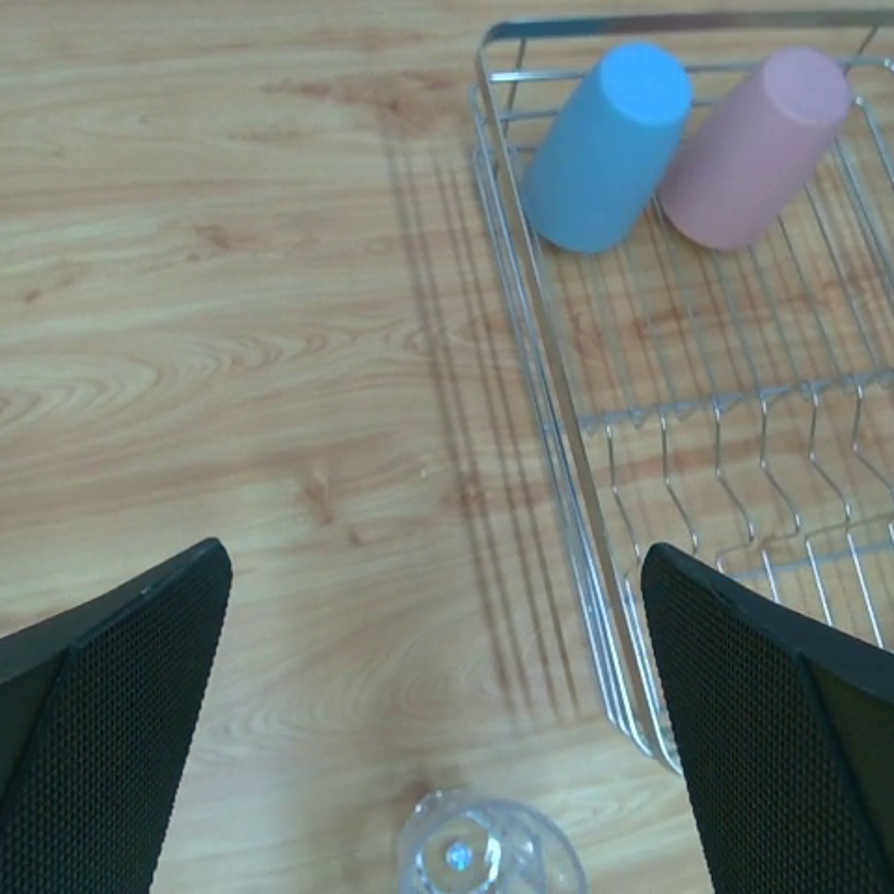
If the arm picks up objects in order from the right of the image to the left, which does it grab first, the blue cup at (x=600, y=162) or the pink cup at (x=753, y=157)?
a) the blue cup
b) the pink cup

b) the pink cup

If the image were rotated by 180 degrees, would the blue cup at (x=600, y=162) lie to the right or left of the pink cup at (x=753, y=157)?
a) left
b) right

b) right

A hand reaching in from which edge of the photo is more likely to knock the dish rack at (x=790, y=410), left or right?
a) right
b) left

a) right

